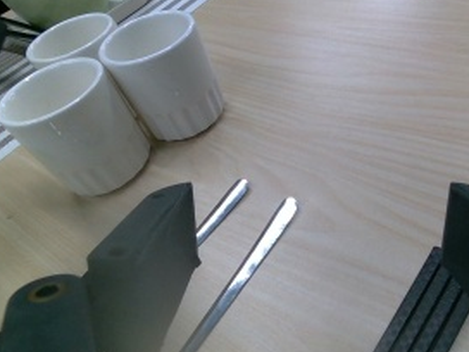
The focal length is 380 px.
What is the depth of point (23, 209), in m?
0.256
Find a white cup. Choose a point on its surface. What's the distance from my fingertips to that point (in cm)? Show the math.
Where the fingertips would meet: at (316, 203), depth: about 11.2 cm
White cup: at (62, 113), depth: about 19.8 cm
Ahead = object depth - fingertip depth = 19.8 - 11.2 = 8.6 cm
Right of the fingertips: about -12.8 cm
Down from the fingertips: about -4.3 cm
Total distance = sqrt(ahead^2 + right^2 + down^2) = sqrt(8.6^2 + (-12.8)^2 + (-4.3)^2) = 16.0 cm
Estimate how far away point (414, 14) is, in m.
0.315
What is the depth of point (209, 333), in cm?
17.4
